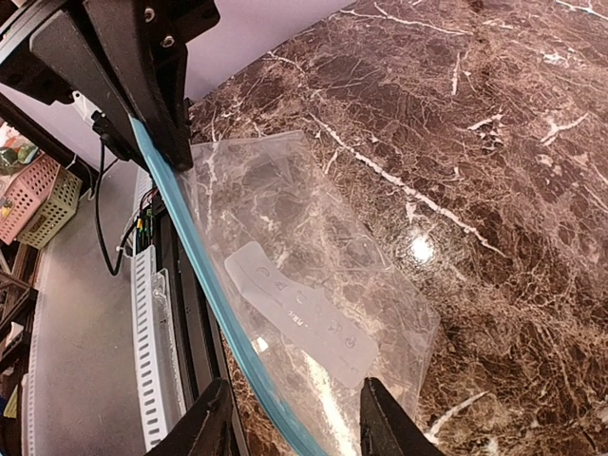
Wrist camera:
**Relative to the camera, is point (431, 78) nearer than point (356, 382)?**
no

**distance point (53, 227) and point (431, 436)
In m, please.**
0.822m

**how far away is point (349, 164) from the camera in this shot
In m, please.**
0.317m

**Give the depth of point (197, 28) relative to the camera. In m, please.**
0.136m

